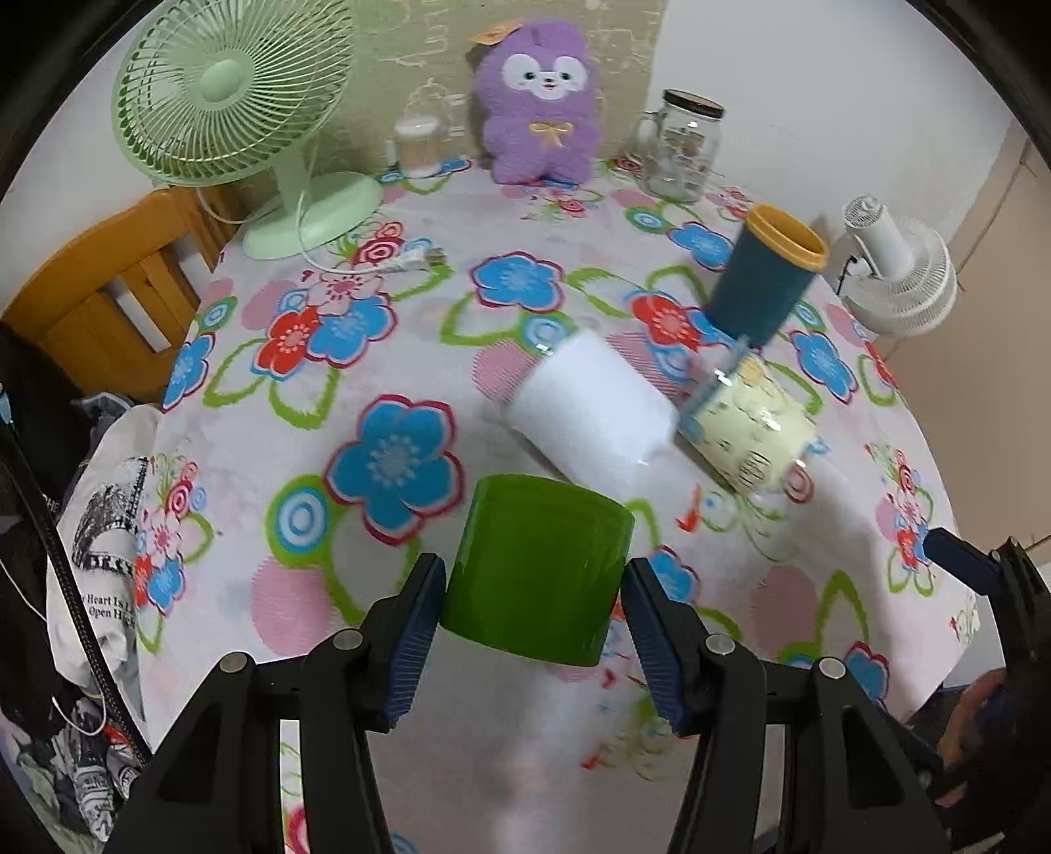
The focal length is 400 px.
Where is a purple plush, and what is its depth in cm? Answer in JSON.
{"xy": [552, 131], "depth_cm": 32.5}
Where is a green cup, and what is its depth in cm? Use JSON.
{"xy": [534, 582], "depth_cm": 9.9}
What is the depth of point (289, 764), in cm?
14.3
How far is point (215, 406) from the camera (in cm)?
23.8
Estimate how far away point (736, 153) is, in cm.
44.7
